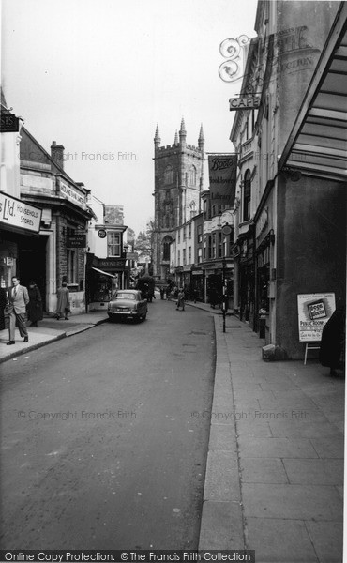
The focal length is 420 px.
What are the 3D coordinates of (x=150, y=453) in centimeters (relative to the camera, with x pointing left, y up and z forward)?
(25, -189, 463)

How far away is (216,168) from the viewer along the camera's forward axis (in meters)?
13.3

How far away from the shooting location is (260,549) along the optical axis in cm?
295

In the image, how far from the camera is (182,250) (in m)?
53.0

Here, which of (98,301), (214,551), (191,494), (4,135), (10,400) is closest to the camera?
(214,551)

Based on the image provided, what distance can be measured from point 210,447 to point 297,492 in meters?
1.28

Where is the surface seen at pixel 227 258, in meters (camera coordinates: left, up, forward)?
(-4.38, 1.86, 34.25)

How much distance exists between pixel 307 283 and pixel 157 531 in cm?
750

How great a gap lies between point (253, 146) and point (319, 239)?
1035 cm

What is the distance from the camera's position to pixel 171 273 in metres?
64.1

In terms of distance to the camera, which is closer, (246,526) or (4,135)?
(246,526)

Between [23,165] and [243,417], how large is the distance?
1673 cm

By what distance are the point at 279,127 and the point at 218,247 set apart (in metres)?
28.5

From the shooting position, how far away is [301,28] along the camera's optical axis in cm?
958

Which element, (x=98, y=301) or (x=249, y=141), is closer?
(x=249, y=141)

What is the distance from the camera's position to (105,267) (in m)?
31.1

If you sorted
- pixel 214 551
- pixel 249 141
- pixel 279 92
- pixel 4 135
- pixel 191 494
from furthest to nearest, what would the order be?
pixel 249 141
pixel 4 135
pixel 279 92
pixel 191 494
pixel 214 551

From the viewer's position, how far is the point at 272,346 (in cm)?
991

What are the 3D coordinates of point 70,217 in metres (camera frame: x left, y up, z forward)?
(5.28, 3.31, 21.72)

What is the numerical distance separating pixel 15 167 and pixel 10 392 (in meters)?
10.2

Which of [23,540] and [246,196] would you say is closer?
[23,540]

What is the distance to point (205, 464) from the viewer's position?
4.45 meters

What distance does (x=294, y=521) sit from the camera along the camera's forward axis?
3246mm
